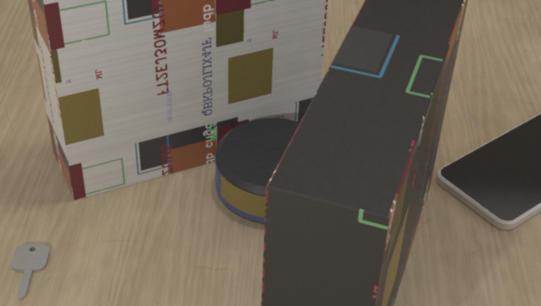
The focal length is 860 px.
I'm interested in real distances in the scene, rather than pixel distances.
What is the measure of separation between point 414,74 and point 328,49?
0.335 metres

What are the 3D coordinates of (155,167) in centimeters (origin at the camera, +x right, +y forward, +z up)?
(-8.4, 63.2, -1.1)

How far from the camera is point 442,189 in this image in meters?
0.640

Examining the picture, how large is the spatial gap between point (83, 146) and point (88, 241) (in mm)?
65

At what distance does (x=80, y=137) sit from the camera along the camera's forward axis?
0.585 meters

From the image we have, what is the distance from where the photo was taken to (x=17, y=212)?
23.88 inches

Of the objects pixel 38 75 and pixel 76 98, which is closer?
pixel 76 98

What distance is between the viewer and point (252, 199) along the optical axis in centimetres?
58.8

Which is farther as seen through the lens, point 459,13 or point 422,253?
point 422,253

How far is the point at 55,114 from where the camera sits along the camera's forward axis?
588 mm

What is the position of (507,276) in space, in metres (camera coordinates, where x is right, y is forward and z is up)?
(0.158, 0.575, -0.082)

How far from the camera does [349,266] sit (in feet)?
1.289

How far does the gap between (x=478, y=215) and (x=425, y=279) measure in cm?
7.8

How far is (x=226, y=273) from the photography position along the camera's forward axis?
569 millimetres

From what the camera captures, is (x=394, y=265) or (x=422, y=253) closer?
(x=394, y=265)

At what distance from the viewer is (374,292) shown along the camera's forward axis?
1.305 feet

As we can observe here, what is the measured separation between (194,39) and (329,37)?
0.243 metres
